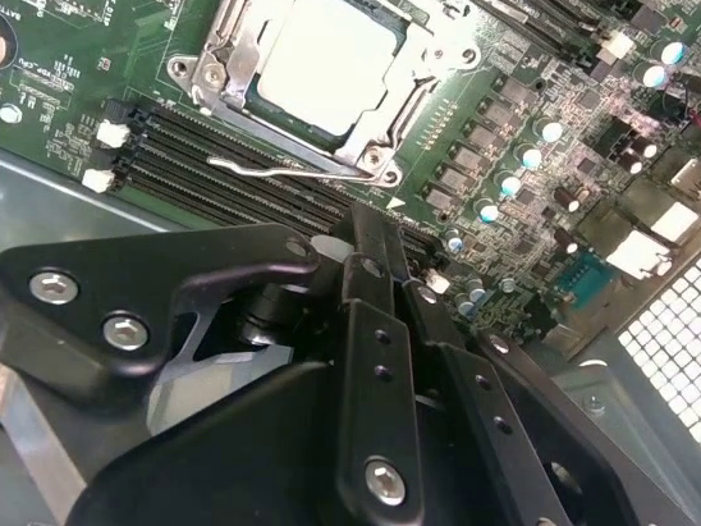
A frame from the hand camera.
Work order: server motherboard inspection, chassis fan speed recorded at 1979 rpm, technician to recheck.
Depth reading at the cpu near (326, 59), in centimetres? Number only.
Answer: 19
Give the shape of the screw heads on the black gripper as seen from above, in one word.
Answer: Round
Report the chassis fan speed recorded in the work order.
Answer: 1979 rpm
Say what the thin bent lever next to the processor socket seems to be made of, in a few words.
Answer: Bare metal, probably steel
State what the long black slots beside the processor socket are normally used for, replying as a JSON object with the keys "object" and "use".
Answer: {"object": "long black slots", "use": "holding memory modules"}
